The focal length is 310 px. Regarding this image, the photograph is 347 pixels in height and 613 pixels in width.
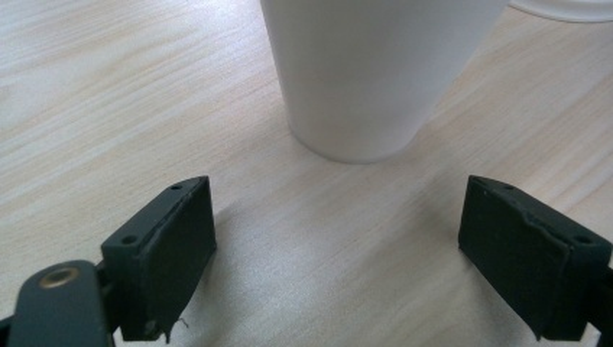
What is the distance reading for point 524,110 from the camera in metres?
0.137

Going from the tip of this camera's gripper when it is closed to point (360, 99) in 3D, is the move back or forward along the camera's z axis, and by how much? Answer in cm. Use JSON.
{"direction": "back", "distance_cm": 2.3}

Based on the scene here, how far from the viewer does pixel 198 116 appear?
141 millimetres

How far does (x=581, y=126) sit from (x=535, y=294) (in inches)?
4.23

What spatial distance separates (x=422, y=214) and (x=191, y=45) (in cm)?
13.9

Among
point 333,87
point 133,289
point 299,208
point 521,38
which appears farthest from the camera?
point 521,38

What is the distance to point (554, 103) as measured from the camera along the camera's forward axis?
5.47 inches

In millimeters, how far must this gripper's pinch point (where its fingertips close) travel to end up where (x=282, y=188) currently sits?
22

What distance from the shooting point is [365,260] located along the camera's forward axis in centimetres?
10.9

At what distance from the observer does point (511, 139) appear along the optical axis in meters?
0.131

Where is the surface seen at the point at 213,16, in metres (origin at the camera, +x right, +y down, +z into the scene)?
(-0.052, -0.087, 0.173)

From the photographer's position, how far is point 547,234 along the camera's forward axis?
0.062 metres

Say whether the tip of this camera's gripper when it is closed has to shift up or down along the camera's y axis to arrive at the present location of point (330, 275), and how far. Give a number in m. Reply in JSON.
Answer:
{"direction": "down", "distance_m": 0.027}

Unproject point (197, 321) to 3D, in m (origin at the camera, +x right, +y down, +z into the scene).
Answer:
(-0.035, 0.047, 0.100)

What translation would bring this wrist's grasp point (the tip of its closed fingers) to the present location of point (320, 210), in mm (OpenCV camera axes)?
(-4, 6, 5)

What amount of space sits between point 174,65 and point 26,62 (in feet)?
0.251

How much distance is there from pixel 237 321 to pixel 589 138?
0.156 metres

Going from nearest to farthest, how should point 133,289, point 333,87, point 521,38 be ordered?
point 133,289 → point 333,87 → point 521,38

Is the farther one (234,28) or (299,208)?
(234,28)

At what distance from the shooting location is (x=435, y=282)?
105 mm

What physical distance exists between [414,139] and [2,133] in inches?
7.04

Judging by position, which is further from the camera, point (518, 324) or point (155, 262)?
point (518, 324)

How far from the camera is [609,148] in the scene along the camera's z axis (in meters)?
0.128

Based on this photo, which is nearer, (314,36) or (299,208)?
(314,36)

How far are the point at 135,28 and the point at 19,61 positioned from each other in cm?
5.8

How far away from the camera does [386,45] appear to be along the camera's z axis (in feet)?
0.234

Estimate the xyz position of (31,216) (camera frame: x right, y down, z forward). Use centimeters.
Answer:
(-10.6, 1.6, 11.9)
